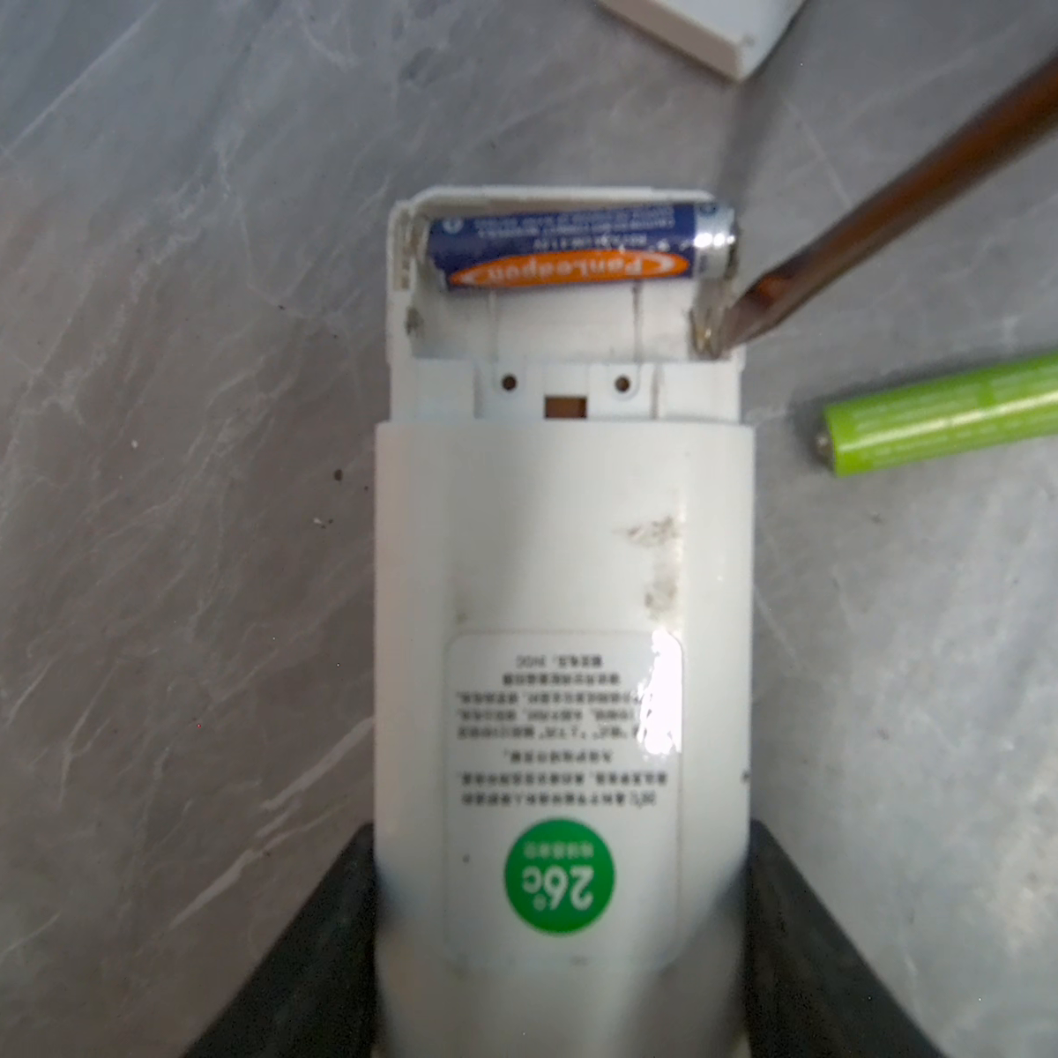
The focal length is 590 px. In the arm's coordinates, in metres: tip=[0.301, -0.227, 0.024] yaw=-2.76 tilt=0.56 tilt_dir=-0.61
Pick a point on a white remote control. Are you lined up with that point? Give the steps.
White remote control: pixel (562, 596)
Going straight down, the gripper lands at: (558, 862)
Gap right in the picture ~ 0.005 m
Gap up in the picture ~ 0.041 m
Picture right, in the arm's axes = (cos(yaw), sin(yaw)) = (cos(-2.76), sin(-2.76)) = (-0.928, -0.372)
Picture up, in the arm's axes = (-sin(yaw), cos(yaw)) = (0.372, -0.928)
Move = gap right * picture right + gap up * picture up = 0.005 * (-0.928, -0.372) + 0.041 * (0.372, -0.928) = (0.011, -0.040) m
Goal = tip + move = (0.301, -0.227) + (0.011, -0.040) = (0.312, -0.267) m
Length of the move = sqrt(0.011**2 + (-0.040)**2) = 0.041 m
Lined up (within 0.02 m)? 0.041 >= 0.02, so no
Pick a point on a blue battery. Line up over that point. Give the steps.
Blue battery: pixel (571, 248)
Going straight down, the gripper lands at: (558, 862)
Gap right in the picture ~ 0.005 m
Gap up in the picture ~ 0.087 m
Picture right, in the arm's axes = (cos(yaw), sin(yaw)) = (cos(-2.76), sin(-2.76)) = (-0.928, -0.372)
Picture up, in the arm's axes = (-sin(yaw), cos(yaw)) = (0.372, -0.928)
Move = gap right * picture right + gap up * picture up = 0.005 * (-0.928, -0.372) + 0.087 * (0.372, -0.928) = (0.028, -0.083) m
Goal = tip + move = (0.301, -0.227) + (0.028, -0.083) = (0.329, -0.310) m
Length of the move = sqrt(0.028**2 + (-0.083)**2) = 0.088 m
Lined up already (within 0.02 m)? 0.088 >= 0.02, so no
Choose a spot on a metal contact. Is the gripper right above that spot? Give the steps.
Metal contact: pixel (708, 324)
Going straight down, the gripper lands at: (558, 862)
Gap right in the picture ~ 0.023 m
Gap up in the picture ~ 0.077 m
Picture right, in the arm's axes = (cos(yaw), sin(yaw)) = (cos(-2.76), sin(-2.76)) = (-0.928, -0.372)
Picture up, in the arm's axes = (-sin(yaw), cos(yaw)) = (0.372, -0.928)
Move = gap right * picture right + gap up * picture up = 0.023 * (-0.928, -0.372) + 0.077 * (0.372, -0.928) = (0.007, -0.080) m
Goal = tip + move = (0.301, -0.227) + (0.007, -0.080) = (0.308, -0.307) m
Length of the move = sqrt(0.007**2 + (-0.080)**2) = 0.080 m
Lined up (within 0.02 m)? 0.080 >= 0.02, so no
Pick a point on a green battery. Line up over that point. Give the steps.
Green battery: pixel (1014, 398)
Going straight down, the gripper lands at: (558, 862)
Gap right in the picture ~ 0.062 m
Gap up in the picture ~ 0.066 m
Picture right, in the arm's axes = (cos(yaw), sin(yaw)) = (cos(-2.76), sin(-2.76)) = (-0.928, -0.372)
Picture up, in the arm's axes = (-sin(yaw), cos(yaw)) = (0.372, -0.928)
Move = gap right * picture right + gap up * picture up = 0.062 * (-0.928, -0.372) + 0.066 * (0.372, -0.928) = (-0.033, -0.084) m
Goal = tip + move = (0.301, -0.227) + (-0.033, -0.084) = (0.268, -0.311) m
Length of the move = sqrt((-0.033)**2 + (-0.084)**2) = 0.090 m
Lined up already (within 0.02 m)? 0.090 >= 0.02, so no
